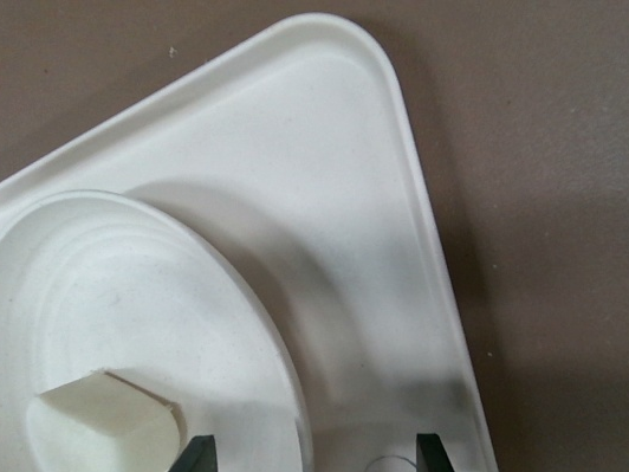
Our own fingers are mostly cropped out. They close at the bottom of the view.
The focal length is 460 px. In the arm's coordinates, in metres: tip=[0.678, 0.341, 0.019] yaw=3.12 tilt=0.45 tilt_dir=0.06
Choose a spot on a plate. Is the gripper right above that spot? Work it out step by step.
Plate: at (97, 283)
Where the gripper would land: (336, 432)
Gap right in the image ≈ -0.124 m
Gap up in the image ≈ 0.052 m
Image right, in the arm's axes = (cos(yaw), sin(yaw)) = (cos(3.12), sin(3.12)) = (-1.000, 0.022)
Image up, in the arm's axes = (-sin(yaw), cos(yaw)) = (-0.022, -1.000)
Move = gap right × image right + gap up × image up = -0.124 × (-1.000, 0.022) + 0.052 × (-0.022, -1.000) = (0.123, -0.055) m
Goal = tip + move = (0.678, 0.341) + (0.123, -0.055) = (0.801, 0.286) m
Distance to move = √(0.123² + (-0.055)²) = 0.135 m
Lined up (within 0.02 m)? 0.135 ≥ 0.02, so no
